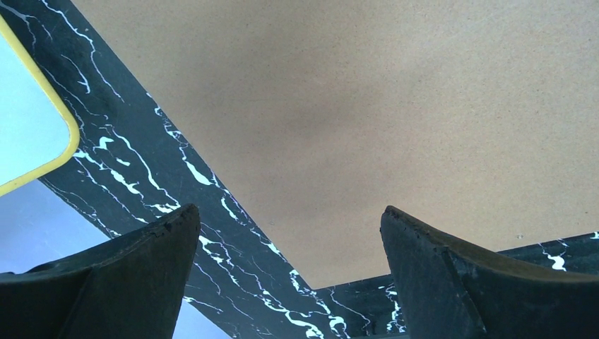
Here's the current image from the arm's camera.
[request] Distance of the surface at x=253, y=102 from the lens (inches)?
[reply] 7.8in
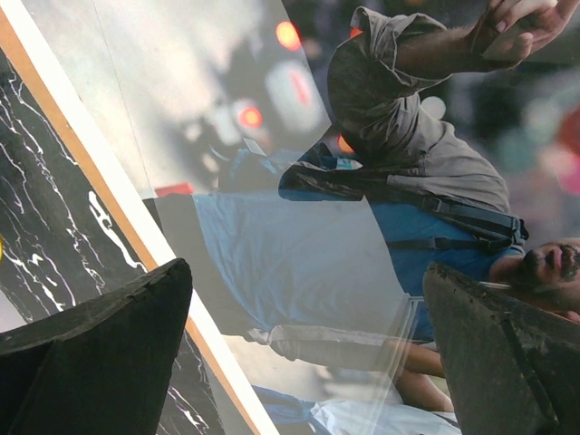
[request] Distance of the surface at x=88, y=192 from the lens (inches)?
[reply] 9.1in
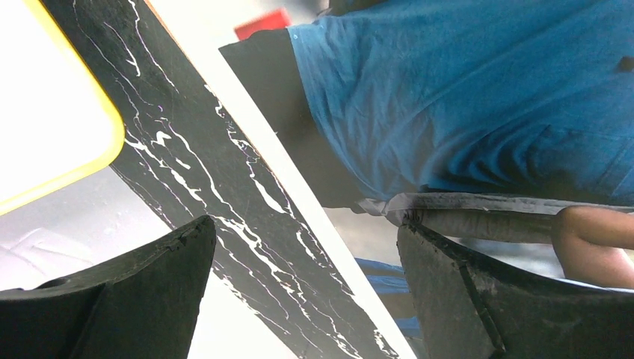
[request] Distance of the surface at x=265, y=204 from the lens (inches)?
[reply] 7.8in
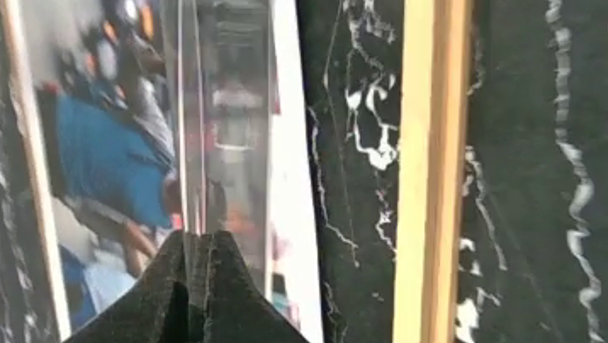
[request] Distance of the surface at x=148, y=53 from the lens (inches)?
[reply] 18.1in
